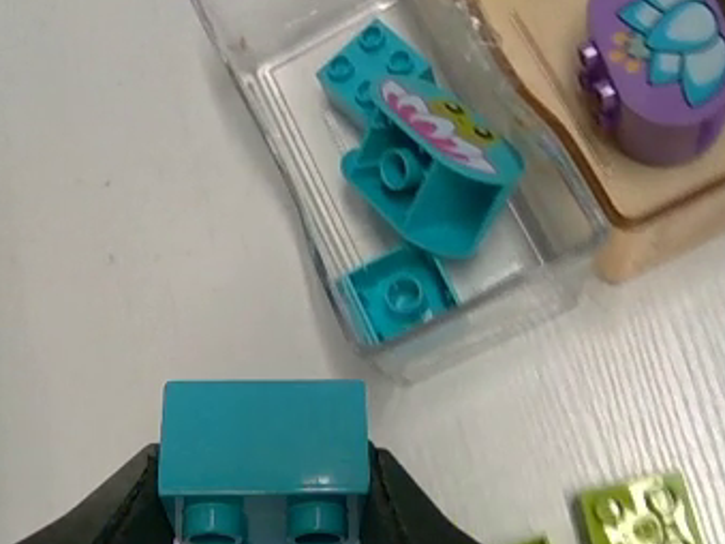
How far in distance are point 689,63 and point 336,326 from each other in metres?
0.147

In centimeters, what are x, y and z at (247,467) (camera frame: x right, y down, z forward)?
(-1.7, 2.9, 12.1)

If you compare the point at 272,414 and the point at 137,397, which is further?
the point at 137,397

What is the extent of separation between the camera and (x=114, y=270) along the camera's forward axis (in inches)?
13.63

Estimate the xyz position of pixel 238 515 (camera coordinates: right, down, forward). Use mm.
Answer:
(-19, 37, 122)

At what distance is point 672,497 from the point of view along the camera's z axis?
0.257 m

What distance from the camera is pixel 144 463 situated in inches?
5.12

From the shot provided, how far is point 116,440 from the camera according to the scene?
0.322 meters

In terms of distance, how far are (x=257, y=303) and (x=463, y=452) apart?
0.323ft

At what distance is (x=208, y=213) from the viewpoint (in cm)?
34.5

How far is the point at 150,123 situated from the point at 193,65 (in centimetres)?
3.1

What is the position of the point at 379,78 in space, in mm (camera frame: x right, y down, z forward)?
(5, -66, 299)

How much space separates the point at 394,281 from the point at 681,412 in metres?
0.105

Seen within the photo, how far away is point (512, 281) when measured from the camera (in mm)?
243

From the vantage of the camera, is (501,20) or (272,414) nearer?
(272,414)

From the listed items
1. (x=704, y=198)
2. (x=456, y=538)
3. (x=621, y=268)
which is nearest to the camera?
(x=456, y=538)

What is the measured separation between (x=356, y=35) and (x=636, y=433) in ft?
0.628

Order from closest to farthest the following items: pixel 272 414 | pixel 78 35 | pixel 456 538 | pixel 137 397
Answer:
1. pixel 456 538
2. pixel 272 414
3. pixel 137 397
4. pixel 78 35

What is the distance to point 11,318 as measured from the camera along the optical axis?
1.147 feet

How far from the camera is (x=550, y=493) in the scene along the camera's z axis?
283 mm

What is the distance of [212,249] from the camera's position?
0.340 meters

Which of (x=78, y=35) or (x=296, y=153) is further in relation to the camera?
(x=78, y=35)

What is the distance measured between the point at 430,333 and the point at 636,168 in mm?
115
